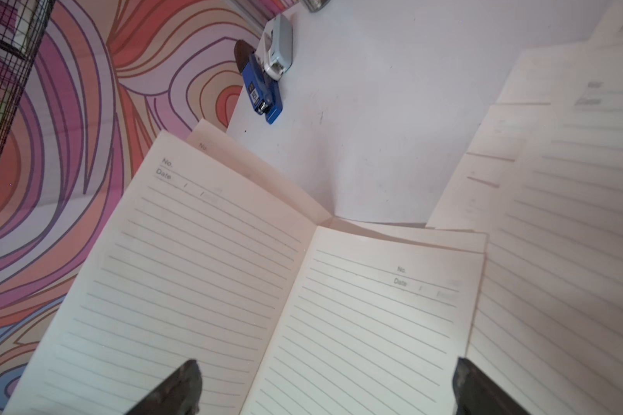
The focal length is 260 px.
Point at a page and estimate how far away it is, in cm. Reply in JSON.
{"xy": [182, 287], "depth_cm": 19.8}
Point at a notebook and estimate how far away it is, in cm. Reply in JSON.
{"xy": [321, 320], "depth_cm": 22.8}
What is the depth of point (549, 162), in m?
0.145
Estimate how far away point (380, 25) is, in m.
0.284
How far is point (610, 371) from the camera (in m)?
0.111
